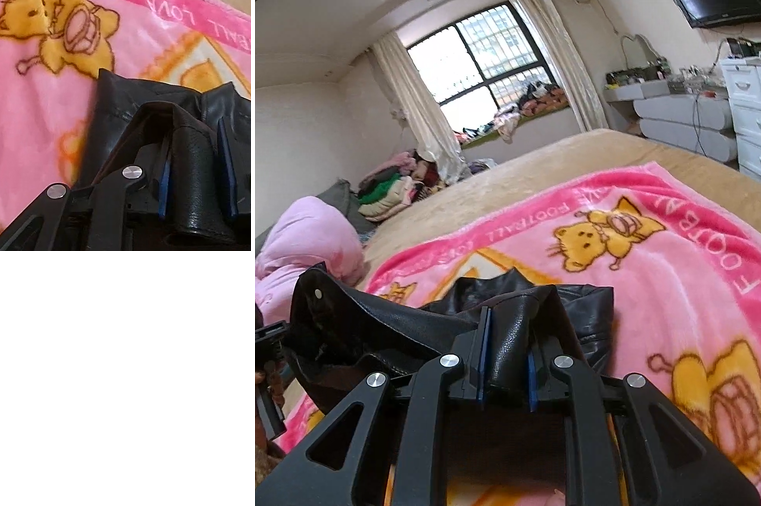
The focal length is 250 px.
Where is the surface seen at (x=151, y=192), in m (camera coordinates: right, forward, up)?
(0.007, 0.082, -0.023)

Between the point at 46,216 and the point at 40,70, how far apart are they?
0.818ft

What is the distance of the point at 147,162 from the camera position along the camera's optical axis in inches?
3.78

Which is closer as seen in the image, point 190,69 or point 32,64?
point 32,64

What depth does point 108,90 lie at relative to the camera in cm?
27.8

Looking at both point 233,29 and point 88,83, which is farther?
point 233,29

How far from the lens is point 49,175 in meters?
0.240

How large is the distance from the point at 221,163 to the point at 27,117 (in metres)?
0.223

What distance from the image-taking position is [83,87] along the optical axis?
30.7 cm

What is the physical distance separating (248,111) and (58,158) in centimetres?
32.6

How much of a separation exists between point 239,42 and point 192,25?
0.465 feet

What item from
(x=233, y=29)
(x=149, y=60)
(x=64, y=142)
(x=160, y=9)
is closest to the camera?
(x=64, y=142)

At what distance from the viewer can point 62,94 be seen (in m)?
0.290

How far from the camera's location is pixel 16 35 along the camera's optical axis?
0.978 feet

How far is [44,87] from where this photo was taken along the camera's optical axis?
28.2 cm

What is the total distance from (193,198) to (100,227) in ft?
0.109

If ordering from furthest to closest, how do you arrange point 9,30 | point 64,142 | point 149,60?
point 149,60, point 9,30, point 64,142

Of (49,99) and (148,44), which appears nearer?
(49,99)

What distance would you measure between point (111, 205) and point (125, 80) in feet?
0.787

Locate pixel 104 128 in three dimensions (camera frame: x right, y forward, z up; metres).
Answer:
(-0.022, 0.256, -0.004)

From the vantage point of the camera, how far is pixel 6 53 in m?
0.282

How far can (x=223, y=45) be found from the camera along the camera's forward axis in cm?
49.4

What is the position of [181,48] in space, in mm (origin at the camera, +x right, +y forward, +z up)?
(101, 429, 141)
